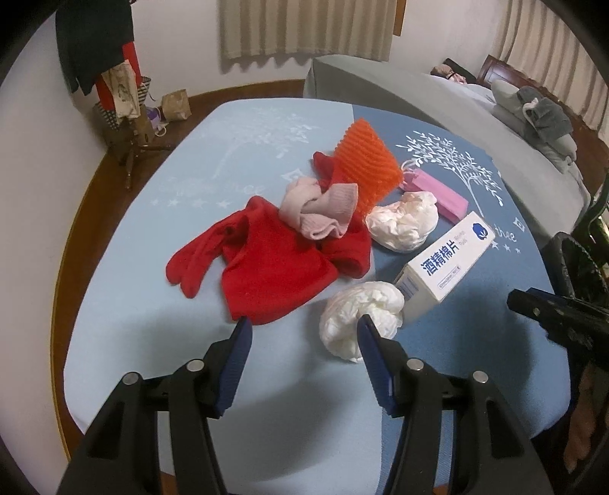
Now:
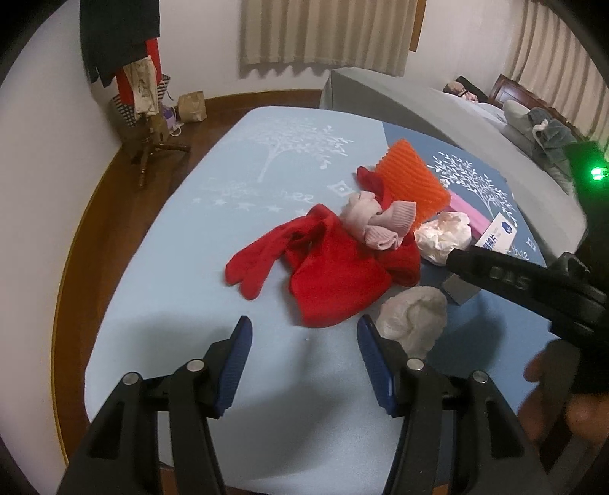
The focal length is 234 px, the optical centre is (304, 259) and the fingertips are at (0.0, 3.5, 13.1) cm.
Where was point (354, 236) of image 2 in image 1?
[292, 226]
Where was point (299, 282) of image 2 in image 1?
[230, 279]
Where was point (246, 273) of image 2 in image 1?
[185, 272]
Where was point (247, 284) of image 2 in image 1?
[185, 283]
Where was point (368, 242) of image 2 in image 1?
[303, 232]
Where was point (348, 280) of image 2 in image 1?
[286, 274]
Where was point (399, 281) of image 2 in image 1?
[345, 272]
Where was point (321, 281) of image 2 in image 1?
[254, 276]
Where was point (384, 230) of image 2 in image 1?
[321, 218]
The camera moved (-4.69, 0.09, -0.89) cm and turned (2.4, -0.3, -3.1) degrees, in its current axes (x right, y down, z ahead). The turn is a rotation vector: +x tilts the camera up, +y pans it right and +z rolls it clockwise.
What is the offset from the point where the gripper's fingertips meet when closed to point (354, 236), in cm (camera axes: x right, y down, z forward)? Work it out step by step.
In image 1: (292, 226)
Lens distortion: small
Corrected for the turn = (292, 226) rotated by (-2.4, 0.3, 3.1) degrees = (295, 235)
Parallax in x = 295 − 354 = -59 px
Pixels from centre = 295 − 304 = -9 px
Depth = (focal length × move right − pixels from centre × move ahead) / parallax = (234 × (-4.69) − (-9) × (-0.89)) / (-59) = (-1097.46 − 8.01) / (-59) = -1105.47 / (-59) = 18.7 cm
Right of the camera ≈ 4.2 cm
Down from the camera ≈ -1.9 cm
Offset = (right, down, depth) − fingertips = (4.2, -1.9, 18.7) − (0.0, 3.5, 13.1) = (4.2, -5.4, 5.6) cm
Is that point where the fingertips would close? no
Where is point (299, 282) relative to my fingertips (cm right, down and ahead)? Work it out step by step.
In image 1: (230, 279)
Lens distortion: small
Corrected for the turn = (230, 279) rotated by (-2.4, 0.3, 3.1) degrees = (230, 285)
Parallax in x = 230 − 299 = -69 px
Pixels from centre = 230 − 304 = -74 px
Depth = (focal length × move right − pixels from centre × move ahead) / parallax = (234 × (-4.69) − (-74) × (-0.89)) / (-69) = (-1097.46 − 65.86) / (-69) = -1163.32 / (-69) = 16.9 cm
Right of the camera = (x − centre x) × depth / focal length = (299 − 304) × 16.9 / 234 = -0.4 cm
Down from the camera = (y − centre y) × depth / focal length = (282 − 259) × 16.9 / 234 = 1.7 cm
Offset = (right, down, depth) − fingertips = (-0.4, 1.7, 16.9) − (0.0, 3.5, 13.1) = (-0.4, -1.8, 3.8) cm
Is that point where the fingertips would close? no
